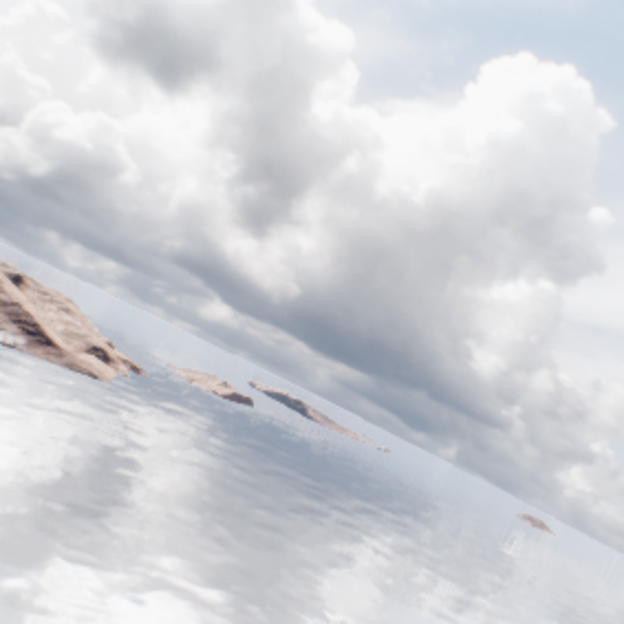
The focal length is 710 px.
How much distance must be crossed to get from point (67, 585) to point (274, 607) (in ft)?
70.0

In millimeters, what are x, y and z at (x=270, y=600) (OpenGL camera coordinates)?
(-3663, -27786, -66257)

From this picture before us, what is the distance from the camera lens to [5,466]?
2737 inches

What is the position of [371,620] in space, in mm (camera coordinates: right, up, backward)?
(6697, -33563, -74171)

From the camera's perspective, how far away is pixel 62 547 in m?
57.0

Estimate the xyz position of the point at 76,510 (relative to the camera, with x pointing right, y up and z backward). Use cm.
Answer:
(-2155, -1888, -6650)

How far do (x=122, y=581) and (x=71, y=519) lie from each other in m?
10.5

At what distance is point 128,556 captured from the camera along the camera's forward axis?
201 feet

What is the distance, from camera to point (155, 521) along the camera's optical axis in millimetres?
73633

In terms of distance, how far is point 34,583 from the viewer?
162 feet

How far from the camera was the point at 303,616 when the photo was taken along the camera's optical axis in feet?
218

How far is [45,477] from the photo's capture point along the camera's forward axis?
71.5m

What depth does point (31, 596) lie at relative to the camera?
47.5 meters

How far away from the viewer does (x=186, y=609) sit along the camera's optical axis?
56091 mm
